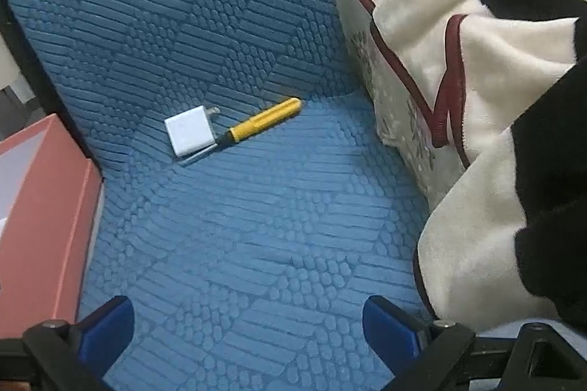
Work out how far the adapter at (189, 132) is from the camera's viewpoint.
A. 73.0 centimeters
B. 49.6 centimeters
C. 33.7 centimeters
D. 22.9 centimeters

B

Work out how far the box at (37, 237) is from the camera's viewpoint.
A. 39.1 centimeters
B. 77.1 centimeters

A

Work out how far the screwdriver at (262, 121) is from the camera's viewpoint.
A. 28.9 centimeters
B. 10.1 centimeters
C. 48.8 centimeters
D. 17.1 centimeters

C

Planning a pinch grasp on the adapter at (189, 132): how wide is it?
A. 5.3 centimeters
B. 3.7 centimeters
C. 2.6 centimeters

A

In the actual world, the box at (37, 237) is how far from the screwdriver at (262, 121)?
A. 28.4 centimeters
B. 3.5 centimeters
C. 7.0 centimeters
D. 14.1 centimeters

A

